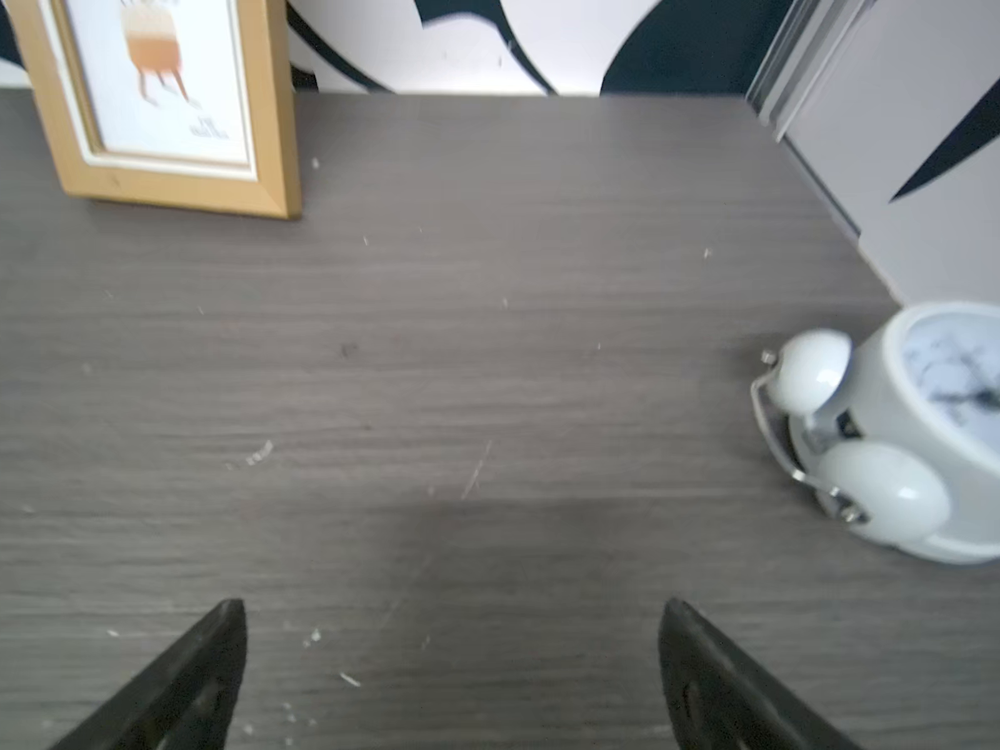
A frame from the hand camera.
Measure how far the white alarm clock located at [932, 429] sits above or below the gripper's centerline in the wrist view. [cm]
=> up by 1.2 cm
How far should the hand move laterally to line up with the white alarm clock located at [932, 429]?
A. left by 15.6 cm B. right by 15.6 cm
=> B
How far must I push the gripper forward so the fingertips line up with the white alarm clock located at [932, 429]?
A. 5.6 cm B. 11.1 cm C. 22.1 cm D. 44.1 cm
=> A
